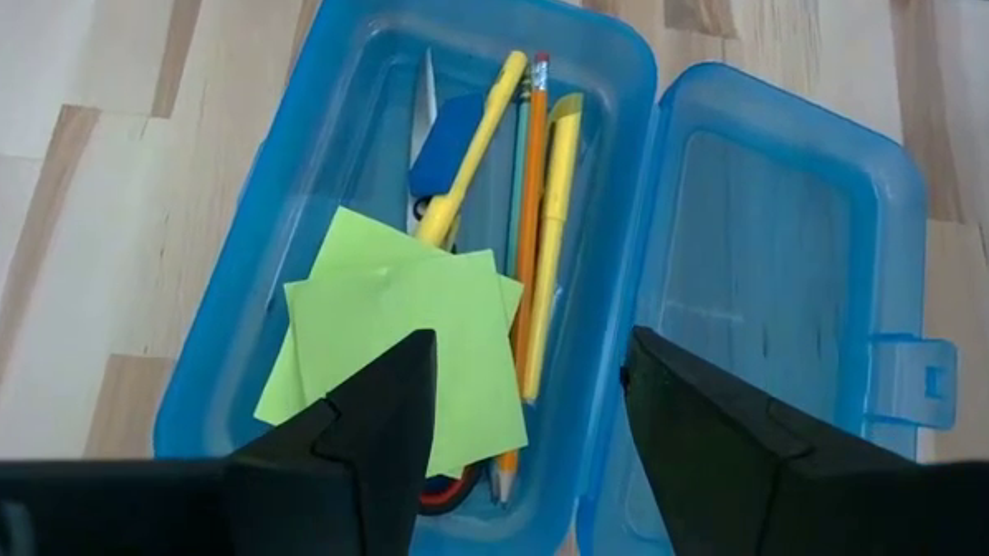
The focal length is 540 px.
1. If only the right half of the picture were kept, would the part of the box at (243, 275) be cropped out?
yes
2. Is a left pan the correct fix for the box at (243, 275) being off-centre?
yes
